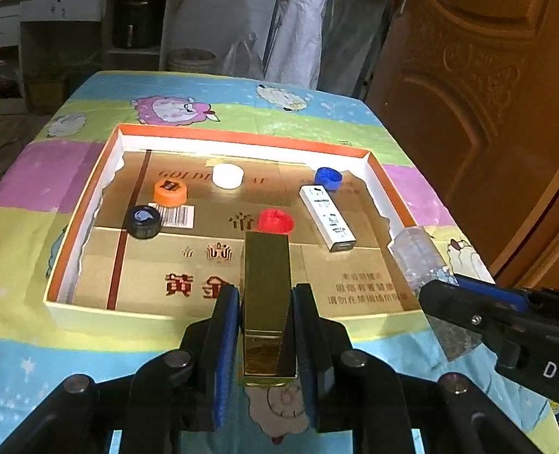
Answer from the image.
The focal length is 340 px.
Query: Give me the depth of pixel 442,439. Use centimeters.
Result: Maybe 5.5 centimeters.
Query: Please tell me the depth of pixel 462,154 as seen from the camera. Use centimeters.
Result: Approximately 69.3 centimeters.
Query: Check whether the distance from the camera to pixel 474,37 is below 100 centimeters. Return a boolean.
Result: True
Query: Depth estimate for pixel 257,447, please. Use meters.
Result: It's 0.167 meters away.
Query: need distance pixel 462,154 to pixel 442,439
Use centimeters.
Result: 78.1 centimeters
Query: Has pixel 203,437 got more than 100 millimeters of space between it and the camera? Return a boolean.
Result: True
